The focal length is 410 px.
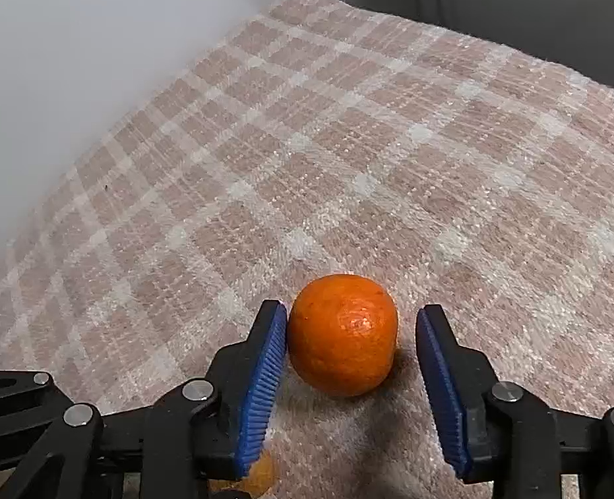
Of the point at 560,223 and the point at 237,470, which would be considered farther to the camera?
the point at 560,223

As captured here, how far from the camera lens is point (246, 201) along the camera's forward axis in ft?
0.633

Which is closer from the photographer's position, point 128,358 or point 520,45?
point 128,358

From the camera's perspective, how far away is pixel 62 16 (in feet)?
0.709

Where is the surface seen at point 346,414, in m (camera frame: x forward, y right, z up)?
(0.129, 0.012, -0.056)

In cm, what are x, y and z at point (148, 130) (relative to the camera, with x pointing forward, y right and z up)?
(26.3, -11.3, 8.1)

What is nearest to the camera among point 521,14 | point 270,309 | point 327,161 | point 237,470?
point 237,470

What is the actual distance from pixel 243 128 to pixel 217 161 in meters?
0.027

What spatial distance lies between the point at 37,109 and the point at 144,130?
3.69 inches

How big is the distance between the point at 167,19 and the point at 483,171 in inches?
10.28

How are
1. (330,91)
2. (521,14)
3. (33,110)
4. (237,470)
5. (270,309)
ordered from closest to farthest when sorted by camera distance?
1. (237,470)
2. (270,309)
3. (330,91)
4. (33,110)
5. (521,14)

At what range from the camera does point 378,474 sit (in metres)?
0.115

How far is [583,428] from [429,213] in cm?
10.6

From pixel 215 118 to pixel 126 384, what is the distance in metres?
0.164

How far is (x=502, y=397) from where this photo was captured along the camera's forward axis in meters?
0.074

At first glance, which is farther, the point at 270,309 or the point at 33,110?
the point at 33,110

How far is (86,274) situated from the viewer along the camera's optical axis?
0.205m

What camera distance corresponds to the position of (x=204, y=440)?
0.071 m

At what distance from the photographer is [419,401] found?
123 mm

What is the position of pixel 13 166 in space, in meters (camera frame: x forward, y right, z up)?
(0.255, -0.234, 0.058)

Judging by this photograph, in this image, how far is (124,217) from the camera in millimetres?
219

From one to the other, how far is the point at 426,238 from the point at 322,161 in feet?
0.219

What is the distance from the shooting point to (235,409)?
78 mm
